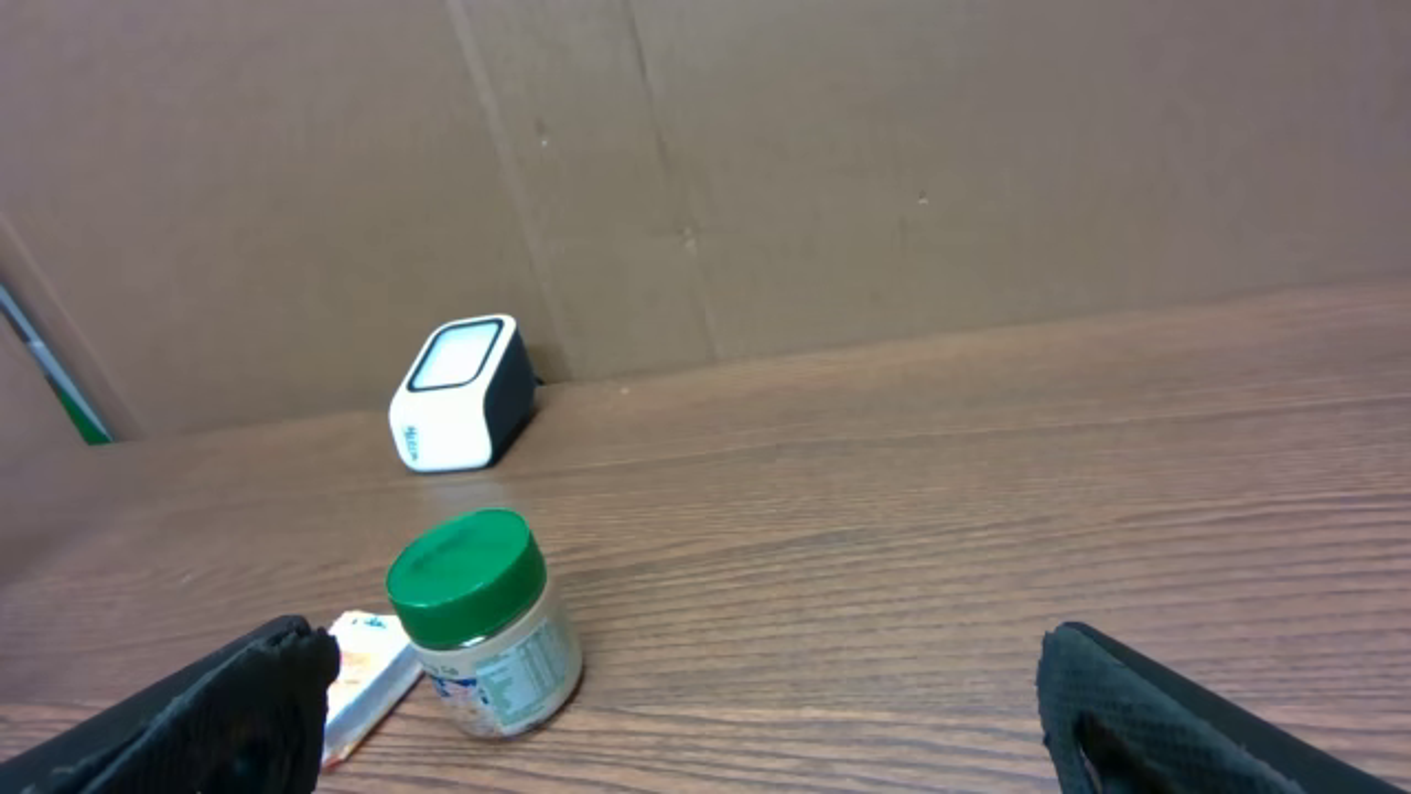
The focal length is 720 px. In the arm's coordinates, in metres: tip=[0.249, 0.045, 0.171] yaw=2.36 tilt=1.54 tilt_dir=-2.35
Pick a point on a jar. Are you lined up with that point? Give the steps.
Jar: pixel (472, 594)
Spot straight below the gripper: below the image
Offset right in the image: about -0.120 m
Offset up in the image: about 0.155 m
Image right, in the arm's axes = (cos(yaw), sin(yaw)) = (cos(2.36), sin(2.36)) = (-0.710, 0.704)
Image up, in the arm's axes = (-sin(yaw), cos(yaw)) = (-0.704, -0.710)
Move = offset right * image right + offset up * image up = -0.120 * (-0.710, 0.704) + 0.155 * (-0.704, -0.710) = (-0.024, -0.195) m
New position = tip + move = (0.249, 0.045) + (-0.024, -0.195) = (0.225, -0.150) m
Distance to move = sqrt((-0.024)^2 + (-0.195)^2) = 0.196 m
Lined up (within 0.02 m)? 0.196 >= 0.02, so no
